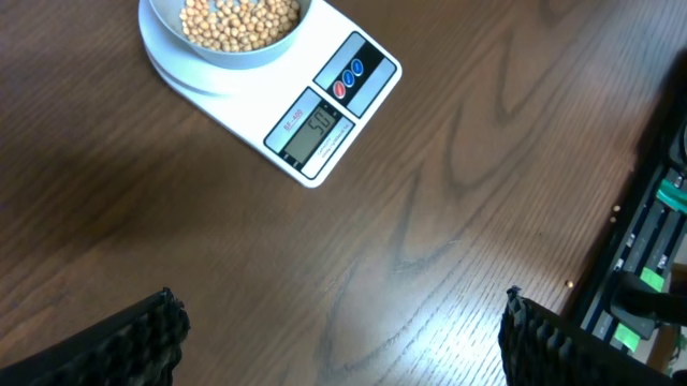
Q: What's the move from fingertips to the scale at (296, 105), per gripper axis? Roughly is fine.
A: left 43 mm, up 6 mm, forward 240 mm
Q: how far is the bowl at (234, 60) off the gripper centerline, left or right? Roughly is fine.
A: left 82 mm
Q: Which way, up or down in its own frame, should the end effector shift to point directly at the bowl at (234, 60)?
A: up
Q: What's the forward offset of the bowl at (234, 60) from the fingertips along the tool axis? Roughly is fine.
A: approximately 204 mm
